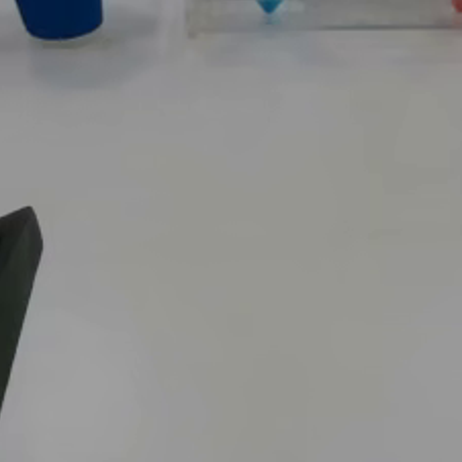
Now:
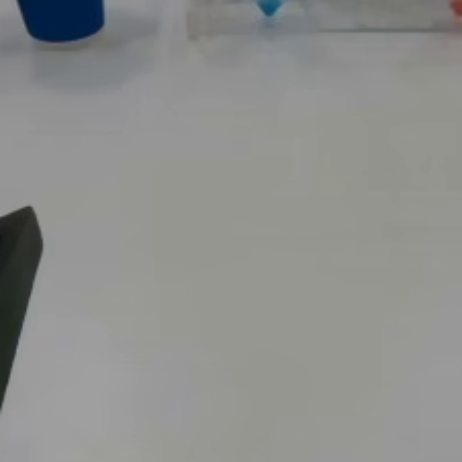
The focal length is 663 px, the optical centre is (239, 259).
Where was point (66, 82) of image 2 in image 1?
[65, 80]
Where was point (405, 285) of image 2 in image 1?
[407, 284]
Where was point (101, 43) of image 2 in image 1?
[100, 41]
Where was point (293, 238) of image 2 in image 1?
[293, 236]
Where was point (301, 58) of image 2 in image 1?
[301, 55]
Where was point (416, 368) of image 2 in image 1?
[417, 369]
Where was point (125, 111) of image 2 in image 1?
[124, 109]
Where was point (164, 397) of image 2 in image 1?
[164, 398]
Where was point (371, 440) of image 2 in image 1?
[372, 441]
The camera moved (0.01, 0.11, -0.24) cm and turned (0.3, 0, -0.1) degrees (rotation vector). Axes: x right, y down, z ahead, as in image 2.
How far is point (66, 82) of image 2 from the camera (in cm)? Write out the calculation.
Same point in image 1: (65, 80)
Lens distortion: small
With the camera's turn undone = (65, 80) rotated by (-0.3, 0, 0.1) degrees = (66, 83)
Disparity in y = 83 - 82 = 1 px, too small to triangulate
Depth by eye ≈ 45.6 cm
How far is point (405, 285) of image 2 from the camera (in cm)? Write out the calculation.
Same point in image 1: (407, 284)
Lens distortion: small
With the camera's turn undone = (407, 284) rotated by (-0.3, 0, 0.1) degrees = (407, 288)
Disparity in y = 288 - 285 = 3 px, too small to triangulate
Depth by eye ≈ 31.3 cm
